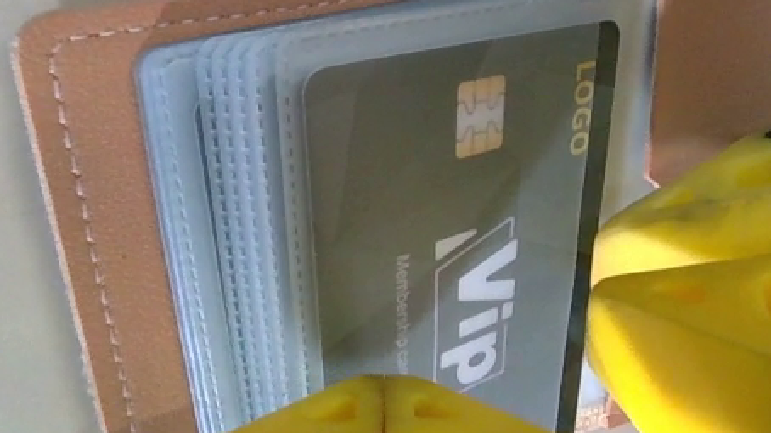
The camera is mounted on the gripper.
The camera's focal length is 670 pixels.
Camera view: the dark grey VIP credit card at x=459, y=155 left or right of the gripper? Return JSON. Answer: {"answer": "right"}
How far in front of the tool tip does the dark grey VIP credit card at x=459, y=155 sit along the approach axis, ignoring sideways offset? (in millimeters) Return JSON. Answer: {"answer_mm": 15}
